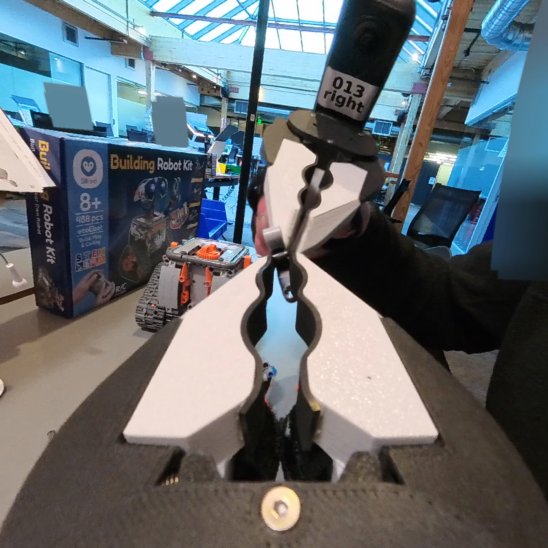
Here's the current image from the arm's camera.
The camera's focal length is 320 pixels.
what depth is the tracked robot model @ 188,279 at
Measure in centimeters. approx. 40.1 cm
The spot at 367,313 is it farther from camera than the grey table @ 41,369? nope
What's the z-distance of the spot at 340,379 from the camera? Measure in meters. approx. 0.074 m
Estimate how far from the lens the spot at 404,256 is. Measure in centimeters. approx. 38.3 cm
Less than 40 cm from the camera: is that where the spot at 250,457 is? yep
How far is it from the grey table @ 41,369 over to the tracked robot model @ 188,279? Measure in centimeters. approx. 17.7 cm
